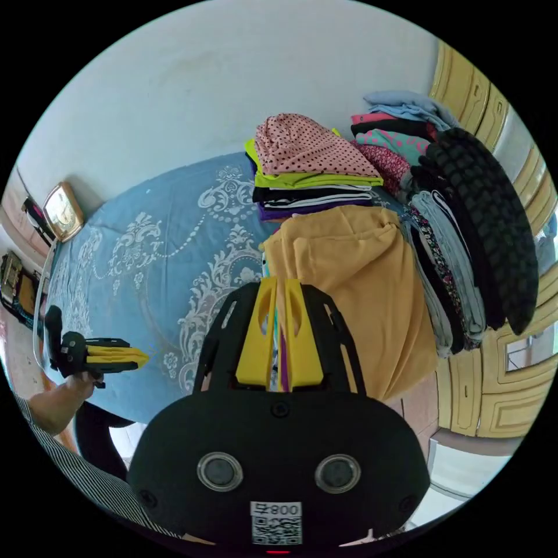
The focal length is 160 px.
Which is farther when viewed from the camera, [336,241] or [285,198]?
[285,198]

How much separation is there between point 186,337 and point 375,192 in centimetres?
89.5

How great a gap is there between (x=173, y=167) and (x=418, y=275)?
1.18 m

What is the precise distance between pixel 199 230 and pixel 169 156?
1.951ft

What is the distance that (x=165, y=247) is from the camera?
1.553 feet

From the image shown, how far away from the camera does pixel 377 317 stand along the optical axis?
0.940 feet

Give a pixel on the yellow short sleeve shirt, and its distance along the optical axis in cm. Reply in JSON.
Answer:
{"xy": [354, 285], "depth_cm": 30.6}

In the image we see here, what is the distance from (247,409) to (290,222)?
0.32m

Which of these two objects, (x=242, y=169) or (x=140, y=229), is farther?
(x=242, y=169)

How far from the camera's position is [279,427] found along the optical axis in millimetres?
39

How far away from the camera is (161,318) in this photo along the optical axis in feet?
1.26

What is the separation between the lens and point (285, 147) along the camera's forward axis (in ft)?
1.12

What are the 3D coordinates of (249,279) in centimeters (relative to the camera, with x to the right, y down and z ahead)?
(-8.1, -0.8, 42.8)

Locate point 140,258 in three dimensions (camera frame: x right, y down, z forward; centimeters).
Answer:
(-51.0, -8.7, 46.1)

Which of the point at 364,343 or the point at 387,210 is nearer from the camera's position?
the point at 364,343

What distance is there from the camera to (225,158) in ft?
2.20

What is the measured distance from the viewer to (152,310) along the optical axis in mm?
394

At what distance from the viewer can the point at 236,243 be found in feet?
1.55
